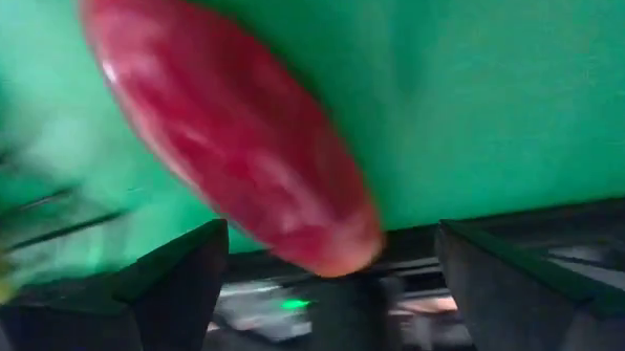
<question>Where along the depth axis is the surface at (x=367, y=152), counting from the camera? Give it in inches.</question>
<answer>5.4 inches, roughly.</answer>
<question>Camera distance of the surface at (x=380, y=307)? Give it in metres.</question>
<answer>Estimated at 0.165 metres.</answer>
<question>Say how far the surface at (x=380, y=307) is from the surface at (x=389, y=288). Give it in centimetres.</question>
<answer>Straight line: 1.3 centimetres.</answer>
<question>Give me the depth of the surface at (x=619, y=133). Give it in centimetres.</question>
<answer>Approximately 13.1 centimetres.</answer>
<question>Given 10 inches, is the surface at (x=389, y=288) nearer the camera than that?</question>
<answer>Yes</answer>
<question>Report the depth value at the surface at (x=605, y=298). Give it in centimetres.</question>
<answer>Around 6.1 centimetres.</answer>
